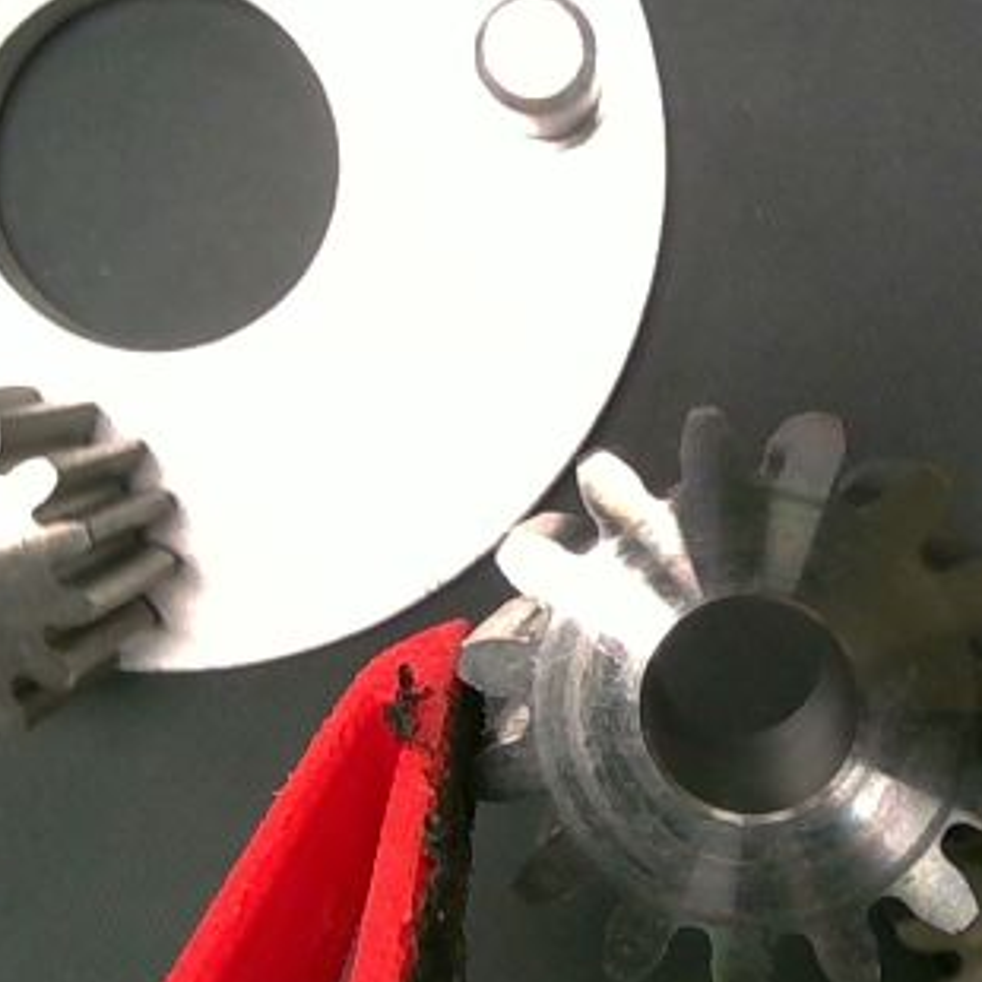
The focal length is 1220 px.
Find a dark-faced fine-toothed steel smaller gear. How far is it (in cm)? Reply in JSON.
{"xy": [679, 746], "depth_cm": 8.7}
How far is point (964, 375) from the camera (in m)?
0.175
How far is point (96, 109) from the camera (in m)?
0.171
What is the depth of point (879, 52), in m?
0.174
